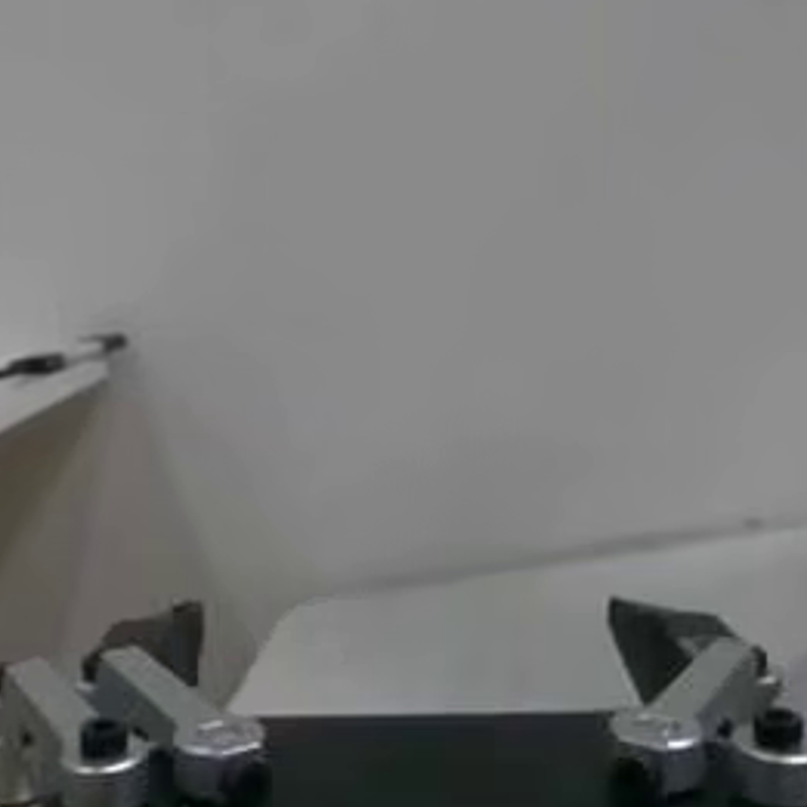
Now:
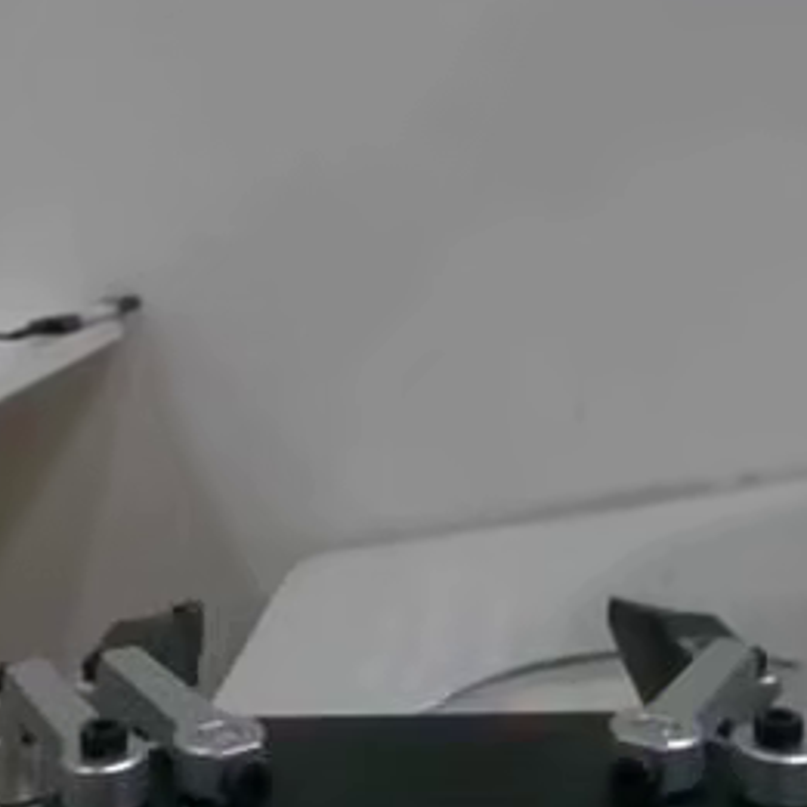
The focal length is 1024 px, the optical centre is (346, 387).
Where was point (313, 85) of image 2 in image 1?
[304, 119]
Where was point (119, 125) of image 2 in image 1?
[104, 159]
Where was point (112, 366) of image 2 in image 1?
[98, 406]
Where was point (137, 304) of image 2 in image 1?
[122, 342]
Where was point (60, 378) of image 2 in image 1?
[42, 419]
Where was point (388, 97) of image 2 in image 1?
[379, 131]
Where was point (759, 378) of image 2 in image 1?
[761, 419]
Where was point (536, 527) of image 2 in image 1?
[533, 572]
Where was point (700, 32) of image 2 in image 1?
[698, 66]
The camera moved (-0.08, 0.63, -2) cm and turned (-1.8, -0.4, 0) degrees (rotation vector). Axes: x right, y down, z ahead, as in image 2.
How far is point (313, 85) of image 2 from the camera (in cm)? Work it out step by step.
In image 1: (304, 119)
Lens distortion: small
With the camera's turn undone = (304, 119) rotated by (1.8, 0.4, 0) degrees = (311, 84)
Parallax in x = 311 − 313 = -2 px, too small to triangulate
Depth by eye ≈ 68.5 cm
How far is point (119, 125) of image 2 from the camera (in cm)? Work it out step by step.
In image 1: (104, 159)
Lens distortion: small
With the camera's turn undone = (104, 159) rotated by (1.8, 0.4, 0) degrees = (110, 125)
Parallax in x = 110 − 119 = -9 px, too small to triangulate
Depth by eye ≈ 71.4 cm
